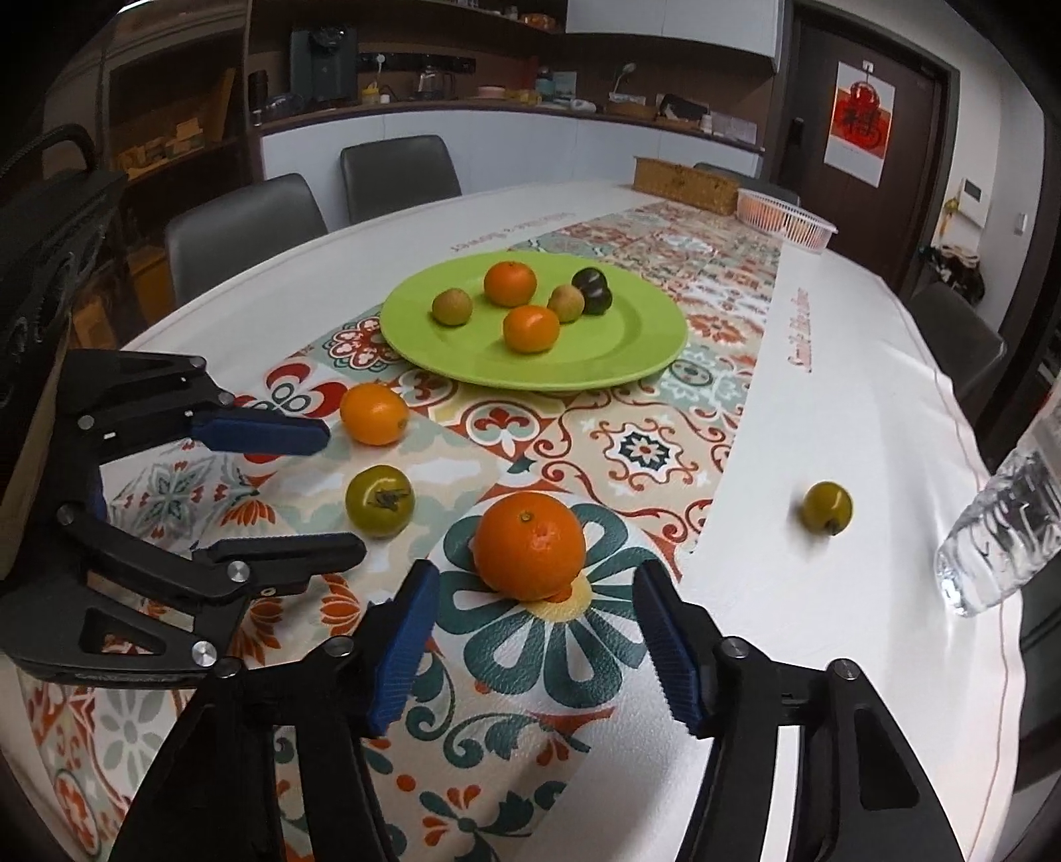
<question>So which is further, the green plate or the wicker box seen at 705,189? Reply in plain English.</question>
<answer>From the camera's viewpoint, the farther of the green plate and the wicker box seen at 705,189 is the wicker box.</answer>
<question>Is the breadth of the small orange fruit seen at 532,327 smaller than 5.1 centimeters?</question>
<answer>Yes</answer>
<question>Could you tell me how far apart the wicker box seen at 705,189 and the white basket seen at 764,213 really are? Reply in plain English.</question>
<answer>The vector from the wicker box seen at 705,189 to the white basket seen at 764,213 has a length of 15.3 centimeters.</answer>
